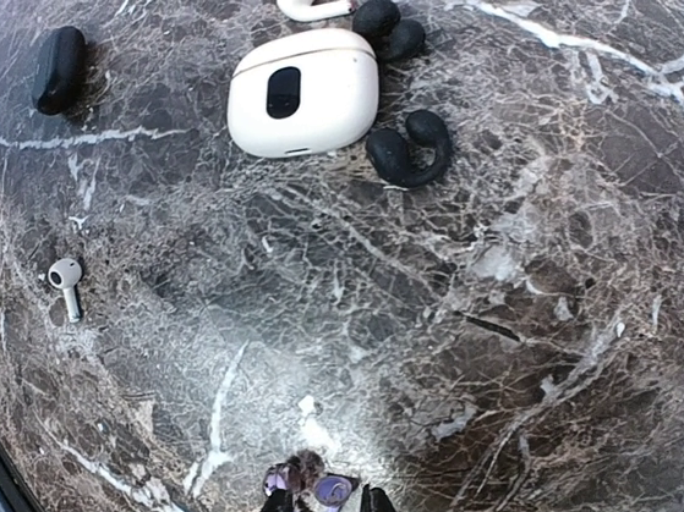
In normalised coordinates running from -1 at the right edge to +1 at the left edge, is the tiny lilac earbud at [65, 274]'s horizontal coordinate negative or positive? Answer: Positive
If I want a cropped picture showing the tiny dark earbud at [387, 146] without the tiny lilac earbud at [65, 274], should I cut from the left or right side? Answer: Left
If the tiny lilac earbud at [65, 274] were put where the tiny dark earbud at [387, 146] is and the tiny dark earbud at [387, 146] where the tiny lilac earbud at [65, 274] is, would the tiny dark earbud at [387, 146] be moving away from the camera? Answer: Yes
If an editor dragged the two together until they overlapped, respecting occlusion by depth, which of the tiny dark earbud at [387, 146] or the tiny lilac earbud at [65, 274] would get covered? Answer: The tiny lilac earbud
